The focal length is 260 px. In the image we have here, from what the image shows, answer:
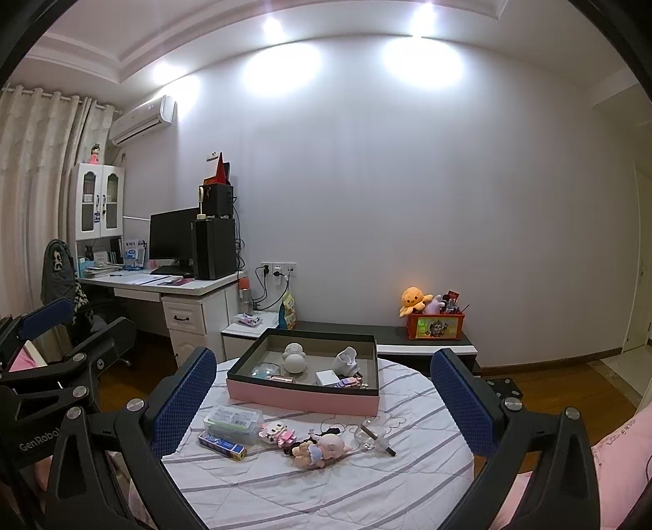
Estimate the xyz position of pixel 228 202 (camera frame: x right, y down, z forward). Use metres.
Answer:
(-0.603, -0.394, 1.495)

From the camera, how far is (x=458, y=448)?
0.27m

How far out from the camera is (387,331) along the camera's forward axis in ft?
4.88

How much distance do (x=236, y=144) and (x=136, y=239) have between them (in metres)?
1.26

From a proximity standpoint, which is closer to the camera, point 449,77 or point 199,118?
point 449,77

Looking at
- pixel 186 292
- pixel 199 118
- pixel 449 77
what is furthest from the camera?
pixel 199 118

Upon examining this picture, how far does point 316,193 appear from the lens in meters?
1.54

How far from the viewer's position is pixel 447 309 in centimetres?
138.2

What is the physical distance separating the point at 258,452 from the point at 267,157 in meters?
1.64

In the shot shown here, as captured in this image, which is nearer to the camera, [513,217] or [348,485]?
[348,485]

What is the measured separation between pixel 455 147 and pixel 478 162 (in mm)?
175

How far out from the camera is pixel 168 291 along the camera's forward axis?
1.21m

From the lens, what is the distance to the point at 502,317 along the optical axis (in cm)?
142.6

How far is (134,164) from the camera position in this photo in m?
1.80

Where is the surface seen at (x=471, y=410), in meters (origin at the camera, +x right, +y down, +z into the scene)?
(0.050, 0.049, 0.067)

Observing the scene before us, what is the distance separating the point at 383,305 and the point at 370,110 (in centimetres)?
125.2

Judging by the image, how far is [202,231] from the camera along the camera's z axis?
134.8 centimetres

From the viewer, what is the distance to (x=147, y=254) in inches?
72.57

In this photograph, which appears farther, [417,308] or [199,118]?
[199,118]

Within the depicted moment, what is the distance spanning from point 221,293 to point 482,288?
63.26 inches

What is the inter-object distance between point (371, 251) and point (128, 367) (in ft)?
6.59

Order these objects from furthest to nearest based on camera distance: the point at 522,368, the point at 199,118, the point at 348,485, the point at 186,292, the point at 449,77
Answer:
the point at 199,118, the point at 522,368, the point at 449,77, the point at 186,292, the point at 348,485

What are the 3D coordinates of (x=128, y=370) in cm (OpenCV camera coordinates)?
(-151.4, 78.8, 141.0)
